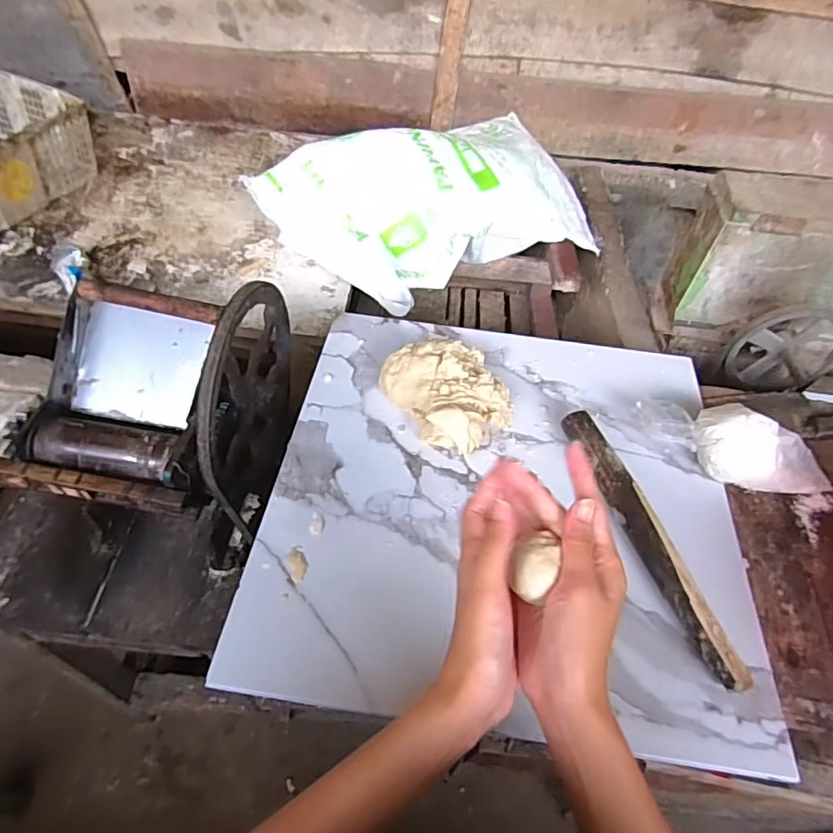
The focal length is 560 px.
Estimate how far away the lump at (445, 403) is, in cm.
66.4
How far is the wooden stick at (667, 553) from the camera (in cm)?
56.8
